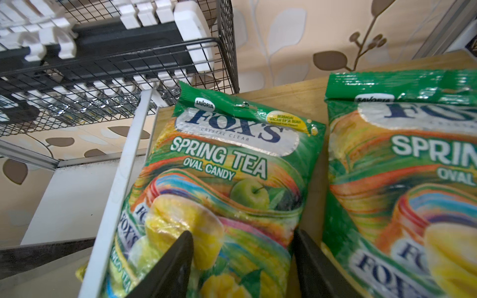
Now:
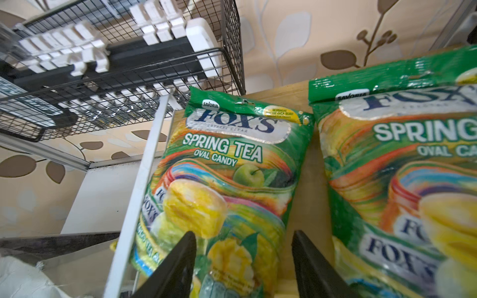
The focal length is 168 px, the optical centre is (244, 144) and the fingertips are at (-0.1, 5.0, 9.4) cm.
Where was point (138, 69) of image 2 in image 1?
[114, 58]
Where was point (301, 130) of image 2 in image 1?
[311, 141]
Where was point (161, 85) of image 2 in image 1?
[142, 78]
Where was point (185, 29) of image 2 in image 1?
[173, 13]
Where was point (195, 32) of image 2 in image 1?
[185, 17]
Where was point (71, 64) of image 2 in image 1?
[25, 46]
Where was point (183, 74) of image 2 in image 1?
[170, 67]
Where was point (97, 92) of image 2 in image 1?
[62, 83]
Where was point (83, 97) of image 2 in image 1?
[43, 88]
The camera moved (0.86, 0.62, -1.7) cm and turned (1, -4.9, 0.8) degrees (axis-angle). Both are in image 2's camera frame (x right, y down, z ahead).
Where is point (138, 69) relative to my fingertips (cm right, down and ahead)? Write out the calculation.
In image 1: (114, 58)
Lens distortion: small
Corrected for the turn = (114, 58) rotated by (-1, 4.9, -0.8) degrees = (135, 68)
Disparity in x = 135 − 138 = -3 px, too small to triangulate
Estimated depth ≈ 16.9 cm
Right of the camera ≈ -10.8 cm
Down from the camera ≈ -7.1 cm
From the fingertips = (right, down, depth) − fingertips = (-10.8, -7.1, 16.9) − (-0.1, 5.0, 9.4) = (-10.7, -12.1, 7.5) cm
Between the fingers? no
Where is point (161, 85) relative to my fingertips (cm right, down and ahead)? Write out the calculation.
In image 1: (142, 78)
Lens distortion: small
Corrected for the turn = (142, 78) rotated by (-1, 4.9, -0.8) degrees = (160, 86)
Disparity in x = 160 − 161 = -1 px, too small to triangulate
Estimated depth ≈ 19.2 cm
Right of the camera ≈ -9.6 cm
Down from the camera ≈ -6.4 cm
From the fingertips = (right, down, depth) − fingertips = (-9.6, -6.4, 19.2) − (-0.1, 5.0, 9.4) = (-9.5, -11.4, 9.8) cm
Between the fingers? no
